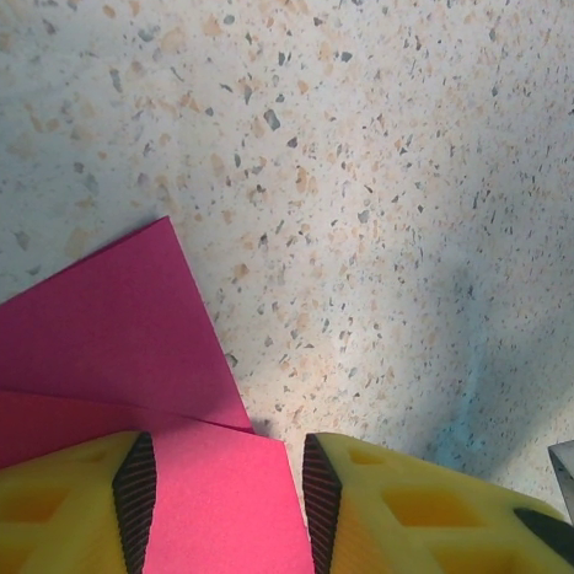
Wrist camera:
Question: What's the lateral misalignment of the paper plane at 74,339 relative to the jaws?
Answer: 26 mm left

